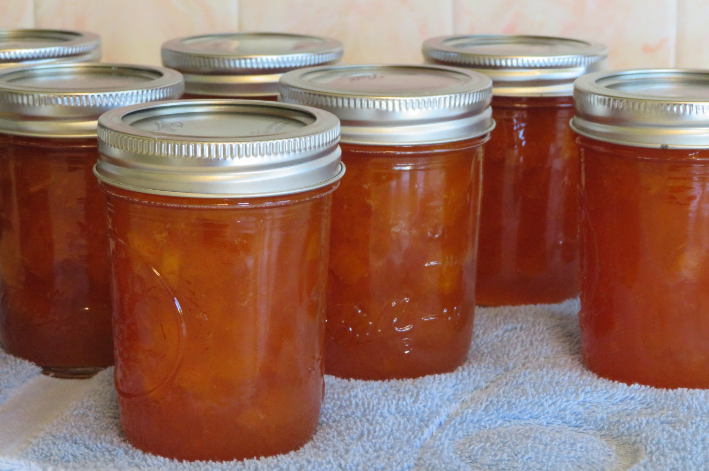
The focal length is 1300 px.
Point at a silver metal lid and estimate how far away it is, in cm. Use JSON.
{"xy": [219, 148], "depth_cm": 36.6}
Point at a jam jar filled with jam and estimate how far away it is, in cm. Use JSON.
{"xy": [220, 273], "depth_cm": 37.7}
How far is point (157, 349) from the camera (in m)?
0.389
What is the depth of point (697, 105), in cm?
41.1
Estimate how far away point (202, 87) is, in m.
0.499
